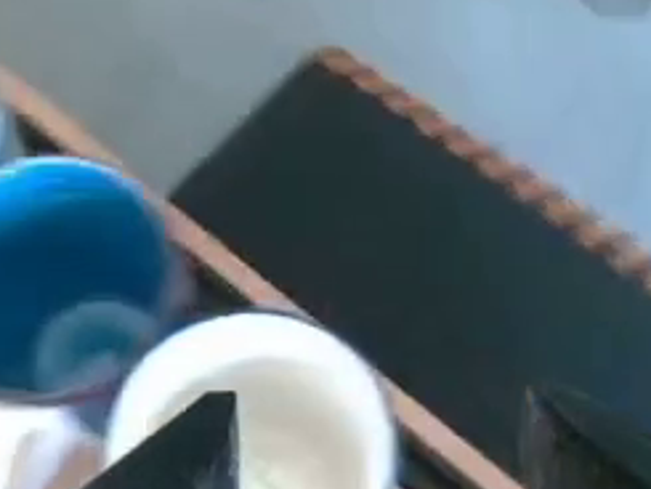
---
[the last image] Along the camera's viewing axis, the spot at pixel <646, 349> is 106.5 centimetres out.
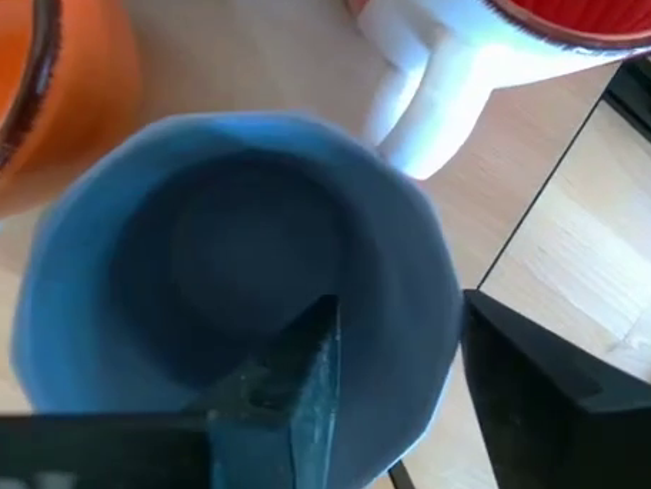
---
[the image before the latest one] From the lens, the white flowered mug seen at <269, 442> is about 24.7 centimetres away.
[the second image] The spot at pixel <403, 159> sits 10.7 centimetres from the camera.
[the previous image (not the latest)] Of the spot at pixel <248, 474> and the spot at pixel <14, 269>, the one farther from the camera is the spot at pixel <14, 269>.
